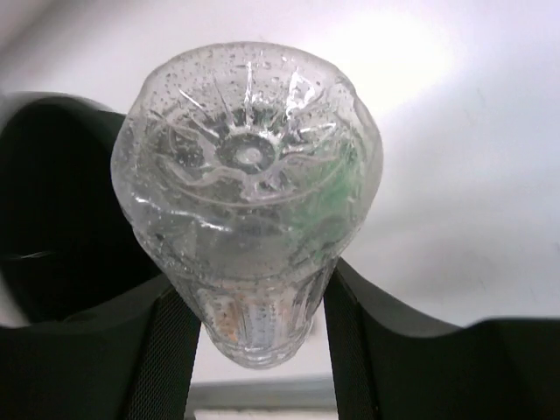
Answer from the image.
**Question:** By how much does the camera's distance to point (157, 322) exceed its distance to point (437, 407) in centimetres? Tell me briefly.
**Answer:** Around 4.0 centimetres deeper.

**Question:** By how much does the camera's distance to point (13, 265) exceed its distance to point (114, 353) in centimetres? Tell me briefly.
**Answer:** Around 28.1 centimetres deeper.

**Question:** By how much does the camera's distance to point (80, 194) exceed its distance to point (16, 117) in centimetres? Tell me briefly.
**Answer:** Around 10.9 centimetres deeper.

